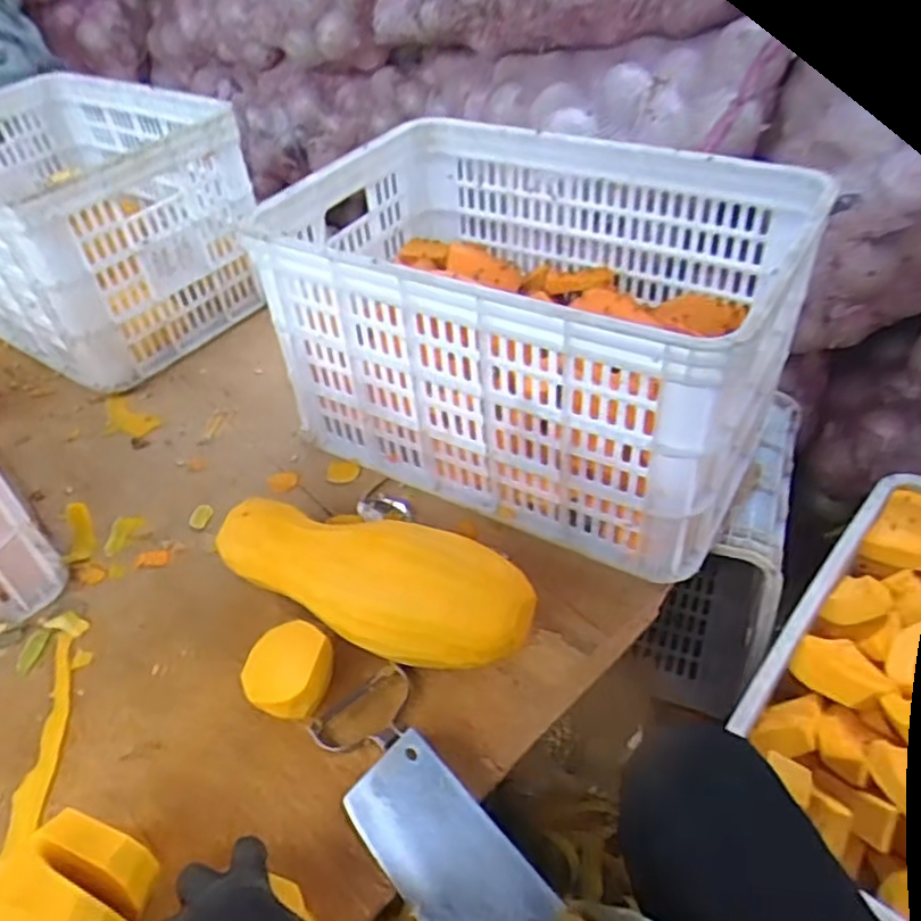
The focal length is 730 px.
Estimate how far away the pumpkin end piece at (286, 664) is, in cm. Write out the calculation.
Opposite edges: (293, 620), (293, 721)
Real size ≈ 8.8 cm
Size in pixels = 721 − 620 = 101 px
Distance from the camera = focal length × real size ÷ size in pixels = 730 × 8.8 ÷ 101 = 63.6 cm
